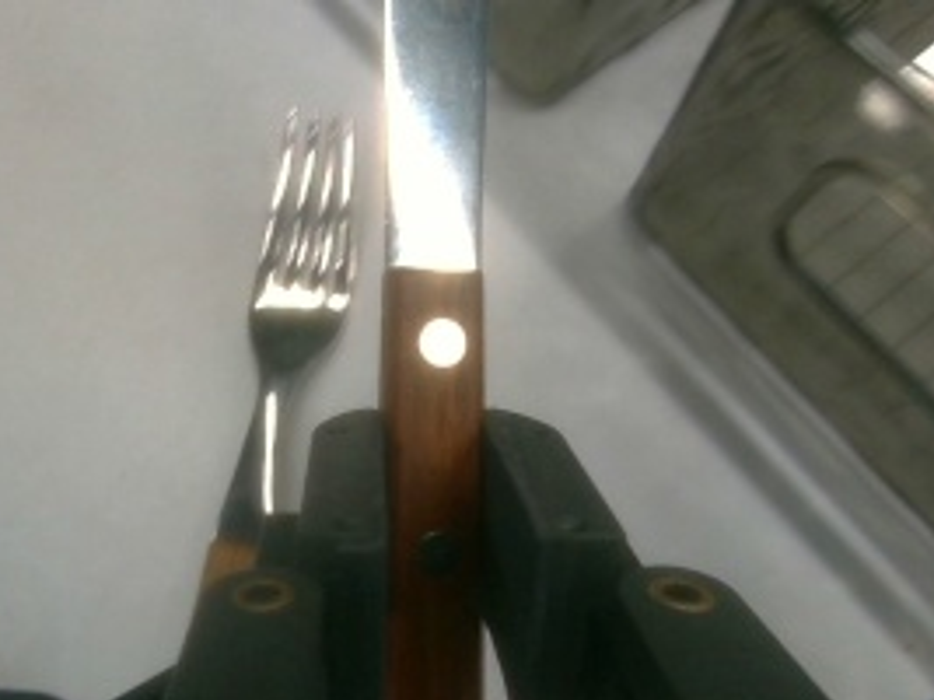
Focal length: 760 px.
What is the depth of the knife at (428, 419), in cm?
8.1
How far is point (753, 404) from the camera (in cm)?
18.2
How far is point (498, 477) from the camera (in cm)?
8.1
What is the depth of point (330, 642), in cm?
6.9
